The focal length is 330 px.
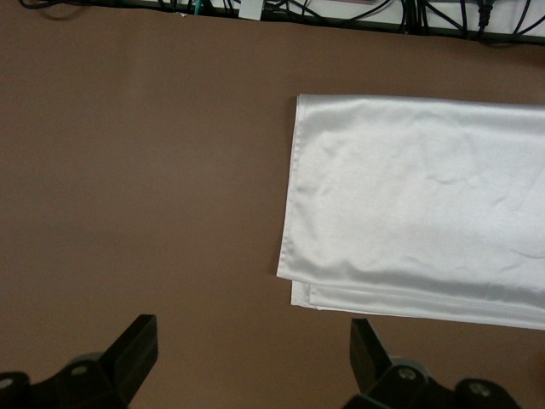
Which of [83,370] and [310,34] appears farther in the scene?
[310,34]

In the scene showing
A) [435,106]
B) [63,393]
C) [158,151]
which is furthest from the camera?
[158,151]

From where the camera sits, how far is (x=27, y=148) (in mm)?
604

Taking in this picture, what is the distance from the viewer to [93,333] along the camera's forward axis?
0.600 metres

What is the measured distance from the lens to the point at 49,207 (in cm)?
60.2

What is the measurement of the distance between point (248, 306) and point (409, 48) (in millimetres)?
514

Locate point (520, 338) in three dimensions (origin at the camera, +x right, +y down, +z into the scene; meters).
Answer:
(0.404, 0.214, 0.538)

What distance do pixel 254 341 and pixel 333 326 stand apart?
14.0 centimetres

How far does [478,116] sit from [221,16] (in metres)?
0.463

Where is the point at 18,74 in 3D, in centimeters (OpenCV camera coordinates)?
(-47.2, -24.6, 60.3)

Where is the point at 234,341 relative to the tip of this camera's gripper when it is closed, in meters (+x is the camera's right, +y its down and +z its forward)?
(-0.061, 0.172, 0.415)

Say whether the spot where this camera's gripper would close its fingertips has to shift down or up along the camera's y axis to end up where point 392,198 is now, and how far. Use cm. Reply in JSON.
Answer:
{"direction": "up", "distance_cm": 7.8}

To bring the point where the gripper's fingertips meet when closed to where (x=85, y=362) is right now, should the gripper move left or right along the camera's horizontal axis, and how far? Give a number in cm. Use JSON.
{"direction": "left", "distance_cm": 5.5}

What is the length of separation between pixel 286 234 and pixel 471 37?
1.462 feet

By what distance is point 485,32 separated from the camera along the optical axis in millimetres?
538

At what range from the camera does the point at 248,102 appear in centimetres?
56.8

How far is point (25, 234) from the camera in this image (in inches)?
23.90

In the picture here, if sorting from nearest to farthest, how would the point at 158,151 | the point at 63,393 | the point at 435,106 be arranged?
the point at 63,393, the point at 435,106, the point at 158,151

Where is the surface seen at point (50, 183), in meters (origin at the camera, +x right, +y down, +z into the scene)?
(-0.413, -0.045, 0.602)

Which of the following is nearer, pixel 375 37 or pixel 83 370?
pixel 83 370

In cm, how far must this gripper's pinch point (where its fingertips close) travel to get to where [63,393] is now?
8.5

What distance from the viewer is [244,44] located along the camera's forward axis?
56.7cm

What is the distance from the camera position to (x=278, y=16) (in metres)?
0.563

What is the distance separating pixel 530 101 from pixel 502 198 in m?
0.163

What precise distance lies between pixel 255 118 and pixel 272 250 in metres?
0.229

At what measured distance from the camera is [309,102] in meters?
0.535

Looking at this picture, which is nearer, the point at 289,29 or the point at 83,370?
the point at 83,370
